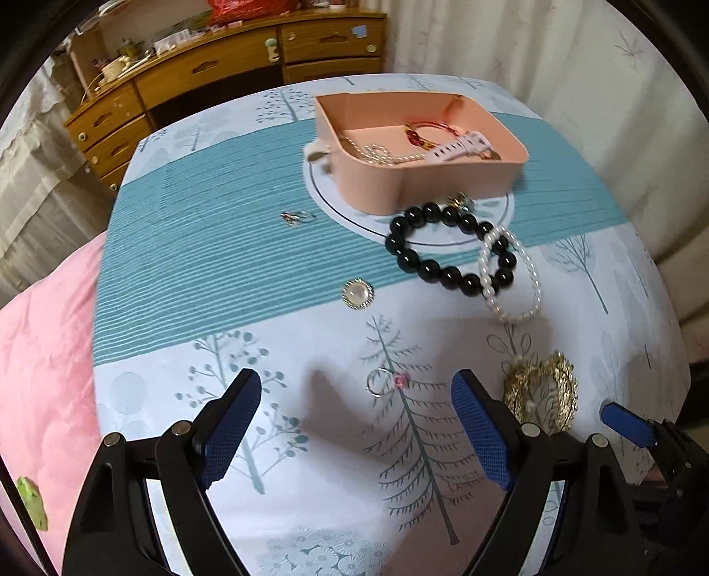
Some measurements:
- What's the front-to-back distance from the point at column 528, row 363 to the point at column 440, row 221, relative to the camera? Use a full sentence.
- The distance from the camera to the point at column 440, row 221 exceeds that to the point at column 528, row 363 by 4.5 cm.
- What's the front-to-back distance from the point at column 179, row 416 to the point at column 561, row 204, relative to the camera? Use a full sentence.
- The distance from the camera to the point at column 561, row 204 exceeds that to the point at column 179, row 416 by 8.1 cm.
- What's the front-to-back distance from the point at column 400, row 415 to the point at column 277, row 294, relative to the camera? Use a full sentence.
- The distance from the camera to the point at column 277, row 294 exceeds that to the point at column 400, row 415 by 2.9 cm.
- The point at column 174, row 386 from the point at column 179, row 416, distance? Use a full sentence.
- The segment joining the point at column 174, row 386 and the point at column 179, row 416 has a length of 2.1 cm.
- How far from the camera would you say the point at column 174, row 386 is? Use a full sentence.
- Measured from the camera, the point at column 174, row 386 is 15.0 cm away.
